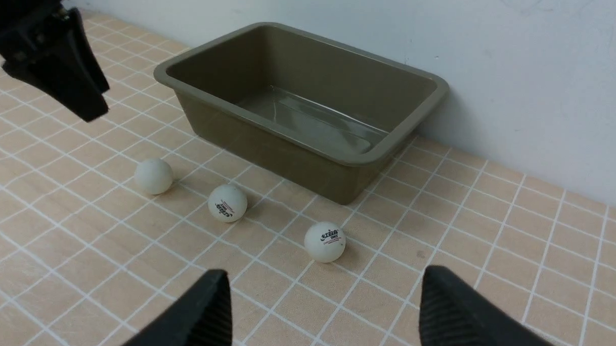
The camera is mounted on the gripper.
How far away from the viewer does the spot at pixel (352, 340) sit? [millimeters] 381 millimeters
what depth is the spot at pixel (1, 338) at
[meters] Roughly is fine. 0.37 meters
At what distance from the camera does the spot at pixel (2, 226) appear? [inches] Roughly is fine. 18 inches
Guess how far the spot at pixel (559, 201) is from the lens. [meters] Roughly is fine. 0.53 meters
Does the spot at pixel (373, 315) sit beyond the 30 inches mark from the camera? no
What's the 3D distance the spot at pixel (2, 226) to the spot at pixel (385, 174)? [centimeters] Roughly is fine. 42 centimeters
